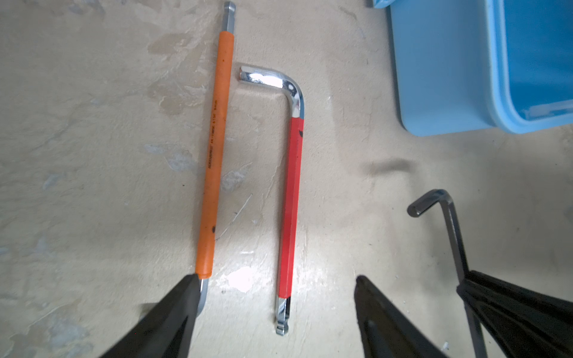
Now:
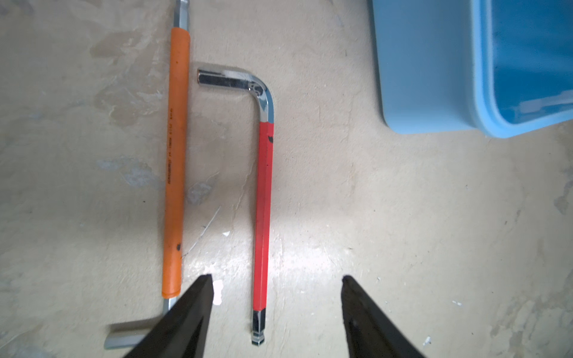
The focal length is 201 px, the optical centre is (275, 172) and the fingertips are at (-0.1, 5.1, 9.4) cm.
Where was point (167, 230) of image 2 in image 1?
[204, 212]
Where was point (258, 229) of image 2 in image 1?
[286, 218]
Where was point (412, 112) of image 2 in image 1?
[430, 113]
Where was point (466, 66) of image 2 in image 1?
[484, 67]
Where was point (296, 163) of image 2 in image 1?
[321, 158]
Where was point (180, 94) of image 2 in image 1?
[224, 88]
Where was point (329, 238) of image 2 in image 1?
[350, 233]
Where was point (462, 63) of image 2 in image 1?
[480, 65]
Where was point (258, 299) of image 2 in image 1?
[284, 286]
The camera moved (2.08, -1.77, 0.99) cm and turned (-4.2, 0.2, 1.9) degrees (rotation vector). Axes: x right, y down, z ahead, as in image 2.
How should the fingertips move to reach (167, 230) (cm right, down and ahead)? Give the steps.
In image 1: (204, 212)
Lens distortion: small
With the camera's turn undone = (204, 212) rotated by (4.2, -0.2, -1.9) degrees = (205, 199)
Disparity in x = 205 - 167 = 38 px
Pixels from centre = 205 - 275 = -70 px
Depth = (focal length * move right - pixels from centre * move ahead) / disparity = (201 * 2.08 - (-70) * 0.99) / 38 = (418.08 - (-69.3)) / 38 = 487.38 / 38 = 12.8 cm
Right of the camera ~ -6.8 cm
Down from the camera ~ 3.4 cm
From the fingertips = (right, down, depth) - fingertips = (-6.8, 3.4, 12.8) - (-0.1, 5.1, 9.4) = (-6.7, -1.7, 3.4) cm
Between the fingers? no
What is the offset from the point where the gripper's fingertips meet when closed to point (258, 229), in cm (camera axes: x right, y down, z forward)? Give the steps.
In image 1: (286, 218)
Lens distortion: small
With the camera's turn undone = (286, 218) rotated by (4.2, -0.2, -1.9) degrees = (286, 202)
Disparity in x = 286 - 258 = 28 px
Pixels from centre = 286 - 275 = 11 px
Depth = (focal length * move right - pixels from centre * move ahead) / disparity = (201 * 2.08 - 11 * 0.99) / 28 = (418.08 - 10.89) / 28 = 407.19 / 28 = 14.5 cm
Right of the camera ~ -1.2 cm
Down from the camera ~ 3.8 cm
From the fingertips = (right, down, depth) - fingertips = (-1.2, 3.8, 14.5) - (-0.1, 5.1, 9.4) = (-1.1, -1.3, 5.1) cm
Between the fingers? no
